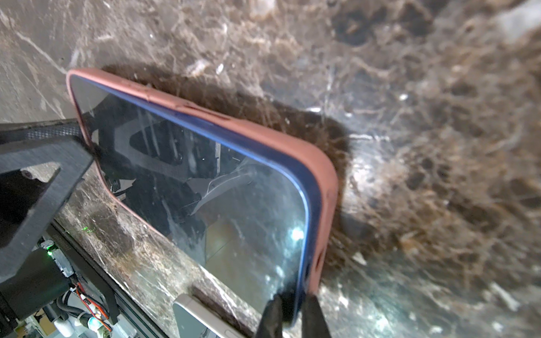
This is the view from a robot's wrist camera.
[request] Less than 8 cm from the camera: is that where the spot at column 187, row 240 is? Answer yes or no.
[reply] no
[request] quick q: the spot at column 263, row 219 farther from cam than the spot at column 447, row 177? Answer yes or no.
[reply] yes
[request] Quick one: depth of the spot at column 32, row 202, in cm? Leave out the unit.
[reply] 16.7
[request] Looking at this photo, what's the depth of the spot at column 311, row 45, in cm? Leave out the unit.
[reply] 6.9
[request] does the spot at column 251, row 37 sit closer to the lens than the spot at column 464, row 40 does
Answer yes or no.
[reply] no
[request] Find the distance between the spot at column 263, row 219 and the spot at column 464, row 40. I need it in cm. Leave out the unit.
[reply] 6.9
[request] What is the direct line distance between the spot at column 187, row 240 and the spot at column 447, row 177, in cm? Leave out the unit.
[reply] 11.3
